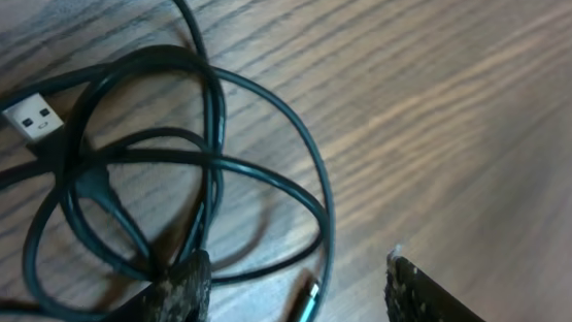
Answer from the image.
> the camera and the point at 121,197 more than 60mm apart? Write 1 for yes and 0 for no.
1
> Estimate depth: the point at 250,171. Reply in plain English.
The point at 250,171 sits 149mm from the camera.
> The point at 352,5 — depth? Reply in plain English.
The camera sees the point at 352,5 at a depth of 160mm.
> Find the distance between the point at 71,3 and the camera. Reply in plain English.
The distance from the camera to the point at 71,3 is 120mm.
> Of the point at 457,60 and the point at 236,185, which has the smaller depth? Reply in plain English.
Between the point at 457,60 and the point at 236,185, the one closer to the camera is the point at 236,185.
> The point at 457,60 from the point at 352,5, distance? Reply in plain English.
The distance separating the point at 457,60 and the point at 352,5 is roughly 80mm.
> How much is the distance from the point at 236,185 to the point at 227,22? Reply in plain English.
The vector from the point at 236,185 to the point at 227,22 has a length of 72mm.
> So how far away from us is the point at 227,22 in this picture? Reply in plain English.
Along the camera's viewing axis, the point at 227,22 is 141mm out.
